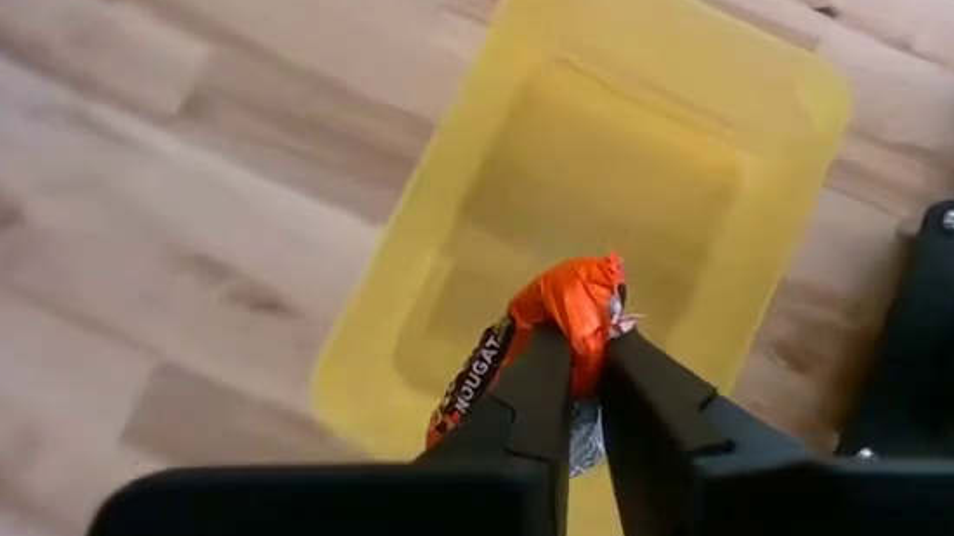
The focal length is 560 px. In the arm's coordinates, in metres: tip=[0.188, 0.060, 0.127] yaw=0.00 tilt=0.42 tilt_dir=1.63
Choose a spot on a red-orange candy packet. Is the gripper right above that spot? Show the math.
Red-orange candy packet: at (562, 309)
Where the gripper would land: (569, 310)
Gap right in the picture ≈ -0.006 m
Gap up in the picture ≈ 0.008 m
Picture right, in the arm's axes = (cos(yaw), sin(yaw)) = (cos(0.00), sin(0.00)) = (1.000, 0.000)
Picture up, in the arm's axes = (-sin(yaw), cos(yaw)) = (0.000, 1.000)
Move = gap right * picture right + gap up * picture up = -0.006 * (1.000, 0.000) + 0.008 * (0.000, 1.000) = (-0.006, 0.008) m
Target = tip + move = (0.188, 0.060) + (-0.006, 0.008) = (0.182, 0.068) m
Distance to move = sqrt((-0.006)^2 + 0.008^2) = 0.010 m
Lined up (within 0.02 m)? 0.010 < 0.02, so yes
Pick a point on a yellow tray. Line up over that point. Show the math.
Yellow tray: at (495, 198)
Where the gripper would land: (569, 310)
Gap right in the picture ≈ -0.034 m
Gap up in the picture ≈ 0.051 m
Picture right, in the arm's axes = (cos(yaw), sin(yaw)) = (cos(0.00), sin(0.00)) = (1.000, 0.000)
Picture up, in the arm's axes = (-sin(yaw), cos(yaw)) = (0.000, 1.000)
Move = gap right * picture right + gap up * picture up = -0.034 * (1.000, 0.000) + 0.051 * (0.000, 1.000) = (-0.034, 0.051) m
Target = tip + move = (0.188, 0.060) + (-0.034, 0.051) = (0.154, 0.111) m
Distance to move = sqrt((-0.034)^2 + 0.051^2) = 0.061 m
Lined up before moving (within 0.02 m)? 0.061 >= 0.02, so no
